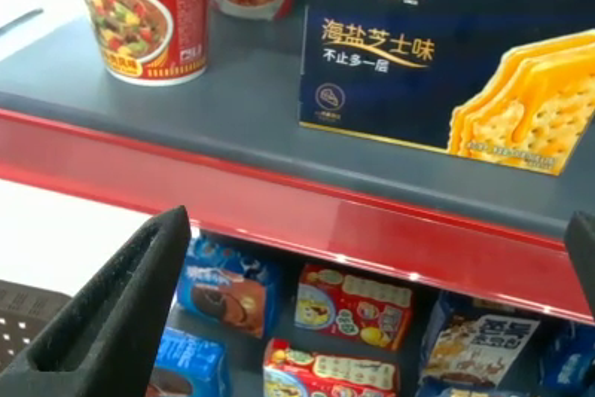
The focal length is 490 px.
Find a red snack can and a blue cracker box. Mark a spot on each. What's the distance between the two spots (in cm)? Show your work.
Red snack can: pixel (146, 11), depth ≈ 25.6 cm
Blue cracker box: pixel (188, 387), depth ≈ 49.8 cm
Offset across the image ≈ 26.8 cm
Depth offset = 49.8 - 25.6 = 24.2 cm
Distance = √(offset across the image² + depth offset²) = √(26.8² + 24.2²) = 36.1 cm
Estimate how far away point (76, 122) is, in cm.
26.1
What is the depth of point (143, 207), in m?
0.273
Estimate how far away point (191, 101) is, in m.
0.282
